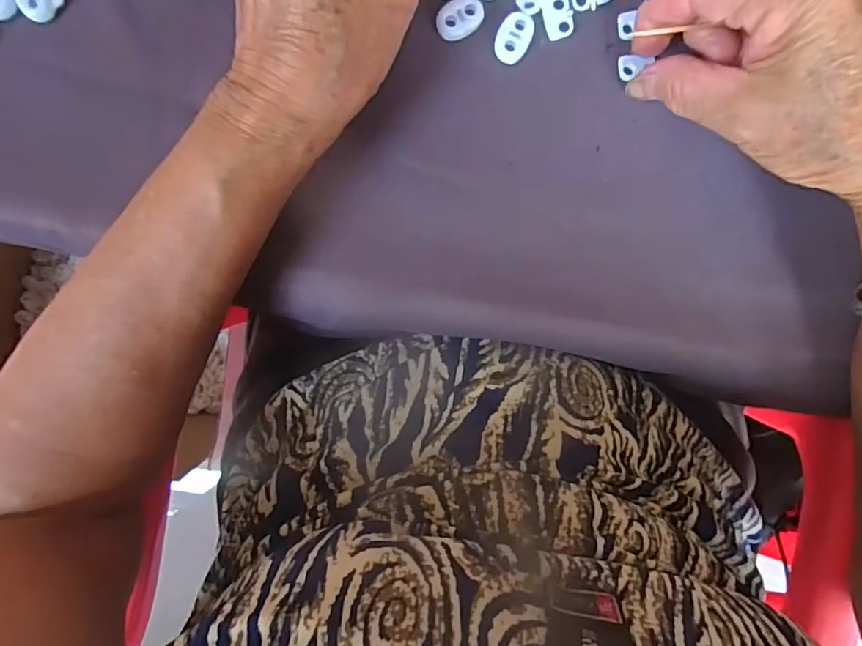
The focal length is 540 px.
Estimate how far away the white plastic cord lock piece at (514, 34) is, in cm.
24.8
